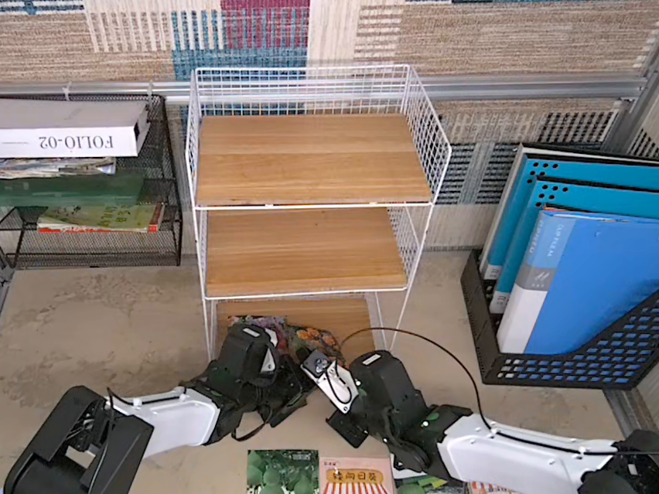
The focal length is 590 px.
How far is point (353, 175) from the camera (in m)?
0.76
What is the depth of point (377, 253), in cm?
89.9
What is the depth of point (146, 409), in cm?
59.5
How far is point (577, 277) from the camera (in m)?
0.90
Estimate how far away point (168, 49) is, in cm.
92.0
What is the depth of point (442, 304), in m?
1.17
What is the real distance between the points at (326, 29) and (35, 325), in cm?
74.3
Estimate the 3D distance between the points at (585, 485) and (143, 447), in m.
0.38
